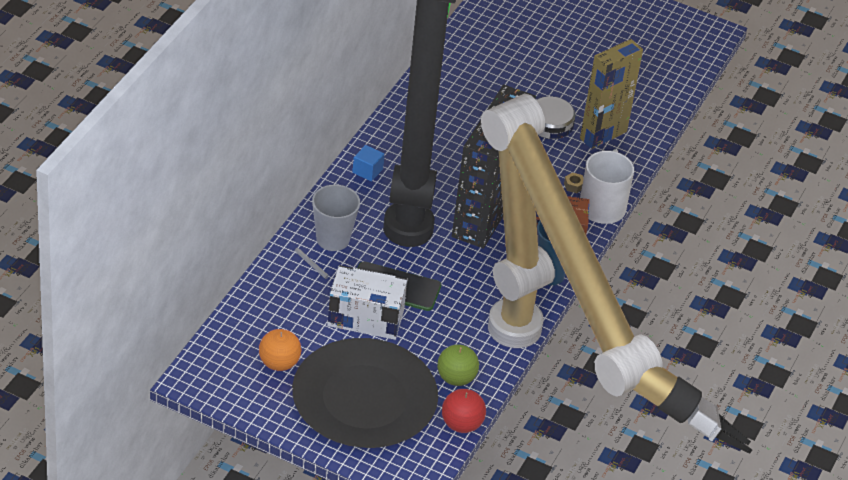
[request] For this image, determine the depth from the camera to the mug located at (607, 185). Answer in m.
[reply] 4.23 m
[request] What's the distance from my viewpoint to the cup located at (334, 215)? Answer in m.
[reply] 4.21 m
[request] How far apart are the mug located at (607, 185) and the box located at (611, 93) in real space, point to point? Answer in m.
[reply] 0.21 m
